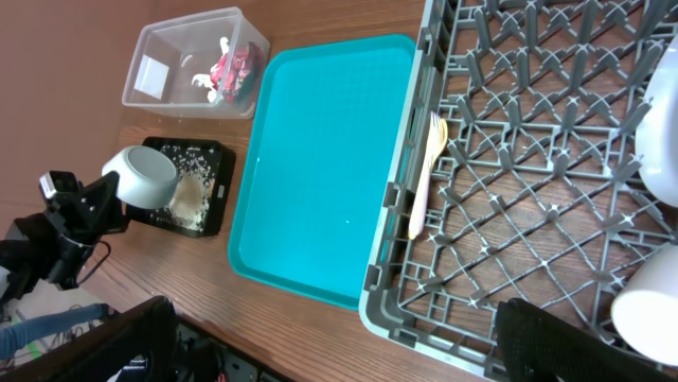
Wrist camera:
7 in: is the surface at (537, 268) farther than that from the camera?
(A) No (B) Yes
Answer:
(B)
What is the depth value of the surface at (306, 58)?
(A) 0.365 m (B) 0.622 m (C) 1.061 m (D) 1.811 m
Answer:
(B)
